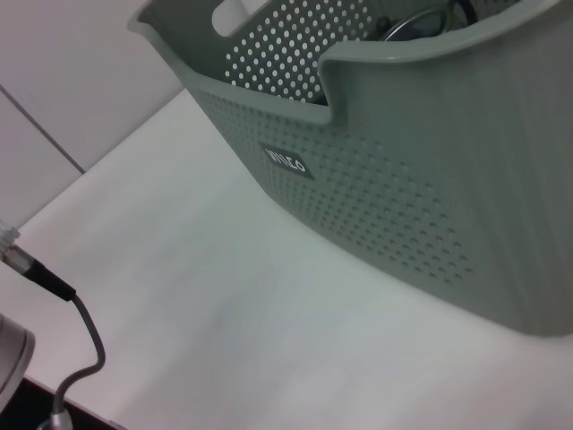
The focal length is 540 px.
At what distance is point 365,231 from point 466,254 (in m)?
0.080

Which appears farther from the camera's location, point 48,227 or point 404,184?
point 48,227

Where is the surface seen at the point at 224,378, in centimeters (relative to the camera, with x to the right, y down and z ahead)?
(-4.8, 11.5, 39.1)

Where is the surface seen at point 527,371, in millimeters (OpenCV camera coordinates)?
(124, 80, 287)

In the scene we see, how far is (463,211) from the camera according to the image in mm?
234

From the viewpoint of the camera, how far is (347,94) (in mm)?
221

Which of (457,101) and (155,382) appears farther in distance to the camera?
(155,382)

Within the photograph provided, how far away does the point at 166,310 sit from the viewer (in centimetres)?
47.8

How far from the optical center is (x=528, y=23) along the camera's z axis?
0.160m

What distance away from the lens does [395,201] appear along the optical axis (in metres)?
0.271

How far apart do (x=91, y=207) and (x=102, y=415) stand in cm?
34.2

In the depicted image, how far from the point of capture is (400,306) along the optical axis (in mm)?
356

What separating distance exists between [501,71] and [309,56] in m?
0.375

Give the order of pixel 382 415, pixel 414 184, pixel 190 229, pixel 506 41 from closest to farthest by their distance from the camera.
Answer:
1. pixel 506 41
2. pixel 414 184
3. pixel 382 415
4. pixel 190 229

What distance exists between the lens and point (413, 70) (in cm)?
18.3

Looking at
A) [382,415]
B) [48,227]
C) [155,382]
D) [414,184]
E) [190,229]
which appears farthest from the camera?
[48,227]

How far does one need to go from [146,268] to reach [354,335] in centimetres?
26.2

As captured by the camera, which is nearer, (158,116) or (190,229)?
(190,229)

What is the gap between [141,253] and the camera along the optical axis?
56.4cm

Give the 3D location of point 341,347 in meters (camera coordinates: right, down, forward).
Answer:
(0.033, 0.085, 0.358)

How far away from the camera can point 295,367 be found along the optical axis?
36.5 cm

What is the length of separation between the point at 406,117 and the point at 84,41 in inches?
25.61

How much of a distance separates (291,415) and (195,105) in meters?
0.525
